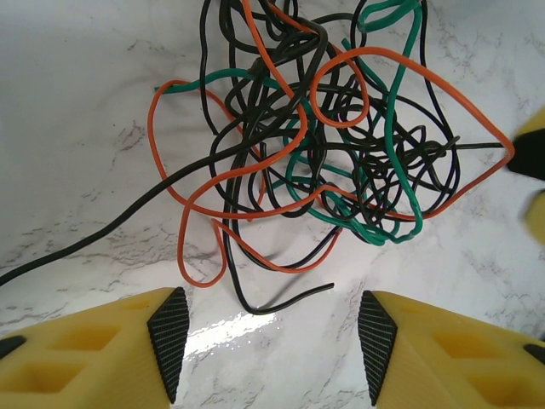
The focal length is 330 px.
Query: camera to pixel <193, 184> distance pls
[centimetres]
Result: 14.9 cm
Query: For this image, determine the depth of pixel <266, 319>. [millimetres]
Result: 173 mm
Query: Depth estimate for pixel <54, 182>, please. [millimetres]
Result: 118 mm
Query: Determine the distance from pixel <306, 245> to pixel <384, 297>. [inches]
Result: 4.1 in
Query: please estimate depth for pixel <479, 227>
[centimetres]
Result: 31.4 cm
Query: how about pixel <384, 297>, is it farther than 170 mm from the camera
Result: Nope
